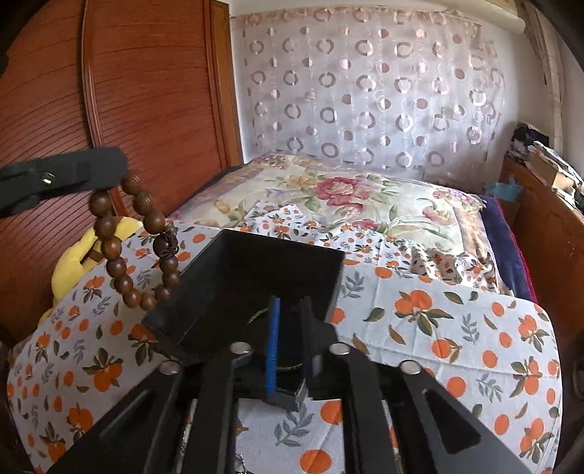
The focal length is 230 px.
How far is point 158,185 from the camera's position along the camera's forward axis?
0.88 meters

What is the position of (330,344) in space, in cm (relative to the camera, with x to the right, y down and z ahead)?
(1.5, 4.2, 8.2)

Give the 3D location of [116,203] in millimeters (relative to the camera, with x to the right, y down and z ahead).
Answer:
(-667, -136, 685)

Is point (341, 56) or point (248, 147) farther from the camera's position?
point (248, 147)

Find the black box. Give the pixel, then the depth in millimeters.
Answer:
(283, 244), 208 millimeters

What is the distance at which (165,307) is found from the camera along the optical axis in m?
0.16

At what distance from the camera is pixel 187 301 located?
0.19 meters

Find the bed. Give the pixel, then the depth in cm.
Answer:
[440,331], 17.3 cm

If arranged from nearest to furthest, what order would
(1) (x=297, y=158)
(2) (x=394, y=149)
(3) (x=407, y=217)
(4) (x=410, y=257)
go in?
1. (4) (x=410, y=257)
2. (3) (x=407, y=217)
3. (1) (x=297, y=158)
4. (2) (x=394, y=149)

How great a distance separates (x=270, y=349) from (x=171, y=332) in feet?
0.46

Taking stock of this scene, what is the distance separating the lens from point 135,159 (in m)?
0.73

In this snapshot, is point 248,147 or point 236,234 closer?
point 236,234

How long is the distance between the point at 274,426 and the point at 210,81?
4.422 ft

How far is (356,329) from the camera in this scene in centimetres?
19.0

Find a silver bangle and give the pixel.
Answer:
(258, 313)

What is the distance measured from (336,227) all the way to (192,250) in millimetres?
545

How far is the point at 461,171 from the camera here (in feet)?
4.88

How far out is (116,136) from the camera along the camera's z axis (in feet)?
2.01

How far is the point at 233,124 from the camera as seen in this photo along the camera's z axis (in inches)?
77.46

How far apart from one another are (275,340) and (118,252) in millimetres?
85
